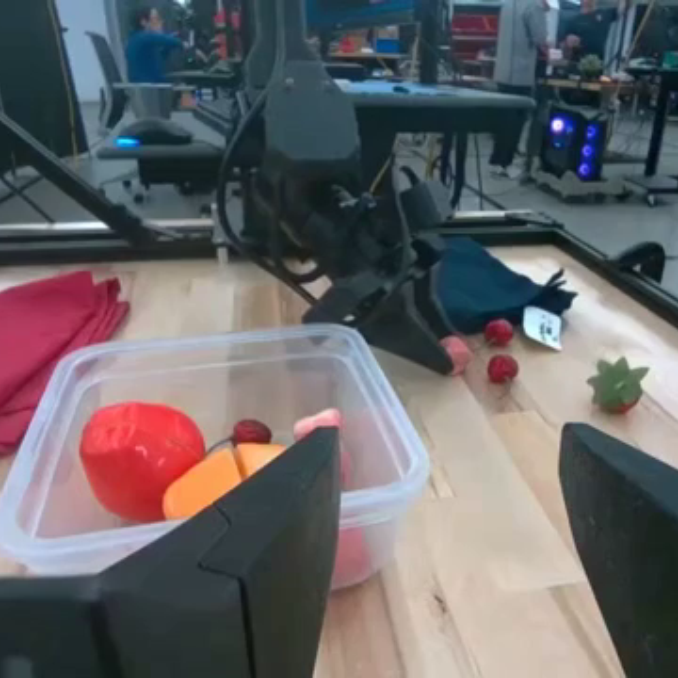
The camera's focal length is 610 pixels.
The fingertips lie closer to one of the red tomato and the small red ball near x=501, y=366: the red tomato.
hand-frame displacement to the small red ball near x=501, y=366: 70 mm right, 124 mm down, 330 mm forward.
